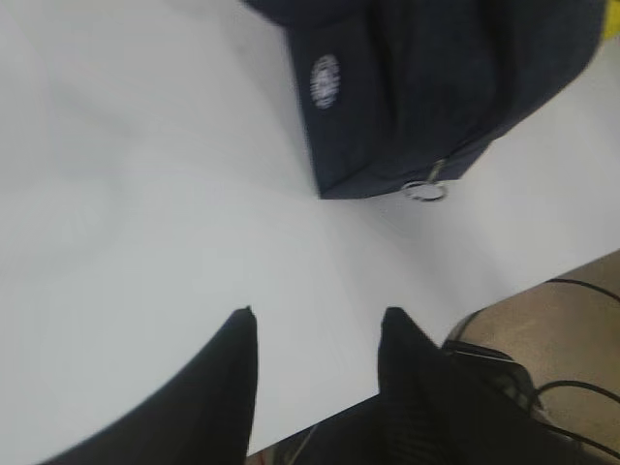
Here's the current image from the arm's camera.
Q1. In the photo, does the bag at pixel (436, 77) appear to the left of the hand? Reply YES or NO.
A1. NO

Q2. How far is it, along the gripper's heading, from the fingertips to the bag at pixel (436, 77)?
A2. 155 millimetres

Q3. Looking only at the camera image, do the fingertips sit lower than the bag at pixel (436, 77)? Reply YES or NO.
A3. YES

